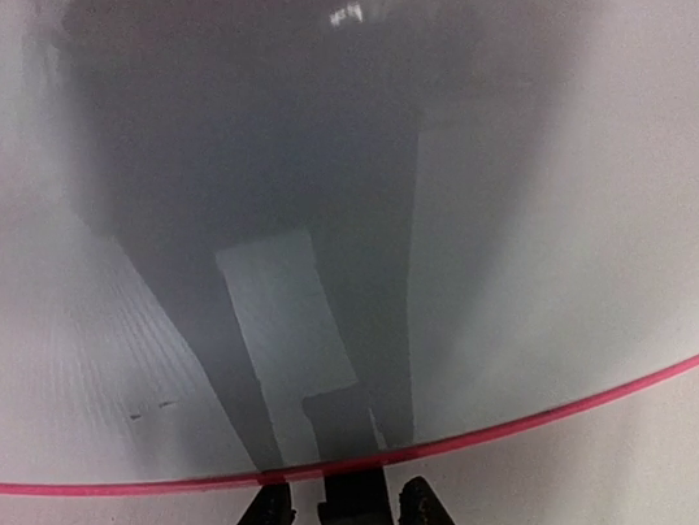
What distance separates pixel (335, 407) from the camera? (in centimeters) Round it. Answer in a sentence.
From the lens, pixel (335, 407) is about 9 cm away.
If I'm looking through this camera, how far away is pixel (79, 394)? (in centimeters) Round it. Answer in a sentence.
The estimated depth of pixel (79, 394) from the camera is 8 cm.
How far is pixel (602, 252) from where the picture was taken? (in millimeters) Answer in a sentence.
Along the camera's viewing axis, pixel (602, 252) is 72 mm out.
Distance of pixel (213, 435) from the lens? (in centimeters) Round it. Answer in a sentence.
Measured from the camera, pixel (213, 435) is 9 cm away.
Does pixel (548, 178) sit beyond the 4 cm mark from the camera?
Yes.
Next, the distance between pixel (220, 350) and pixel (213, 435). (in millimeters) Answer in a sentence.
The actual distance between pixel (220, 350) and pixel (213, 435) is close to 28 mm.
